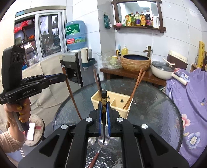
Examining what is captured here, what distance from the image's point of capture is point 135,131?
6.4 centimetres

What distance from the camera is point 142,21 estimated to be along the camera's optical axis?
0.73 m

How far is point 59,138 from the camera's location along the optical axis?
4.9 cm

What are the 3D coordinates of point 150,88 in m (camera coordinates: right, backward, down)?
(0.378, -0.569, 0.040)

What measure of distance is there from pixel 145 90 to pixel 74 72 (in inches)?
34.51

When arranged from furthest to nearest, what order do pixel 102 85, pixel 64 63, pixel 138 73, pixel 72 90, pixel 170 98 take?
pixel 72 90 > pixel 64 63 > pixel 138 73 > pixel 102 85 > pixel 170 98

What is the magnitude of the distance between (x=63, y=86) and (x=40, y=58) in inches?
22.73

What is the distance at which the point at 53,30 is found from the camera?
0.82 m

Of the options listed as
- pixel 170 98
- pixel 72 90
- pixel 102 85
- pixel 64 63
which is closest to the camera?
pixel 170 98

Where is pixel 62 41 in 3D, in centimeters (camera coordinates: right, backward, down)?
(-60.8, -96.6, -63.2)

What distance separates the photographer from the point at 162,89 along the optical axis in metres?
0.65

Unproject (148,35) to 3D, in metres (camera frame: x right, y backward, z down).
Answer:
(0.624, -0.841, -0.678)

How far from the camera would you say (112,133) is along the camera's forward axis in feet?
0.21

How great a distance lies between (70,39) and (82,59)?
0.31 m

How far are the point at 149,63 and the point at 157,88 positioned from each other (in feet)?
1.14

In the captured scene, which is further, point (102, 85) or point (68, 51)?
point (68, 51)

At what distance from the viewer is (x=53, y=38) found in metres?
0.88

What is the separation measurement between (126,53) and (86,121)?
120.9cm

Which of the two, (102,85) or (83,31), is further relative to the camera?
(83,31)

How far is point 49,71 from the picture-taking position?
90.4 cm

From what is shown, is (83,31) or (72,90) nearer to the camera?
(83,31)

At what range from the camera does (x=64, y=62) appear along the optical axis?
102.8 centimetres

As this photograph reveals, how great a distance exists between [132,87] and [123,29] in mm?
942
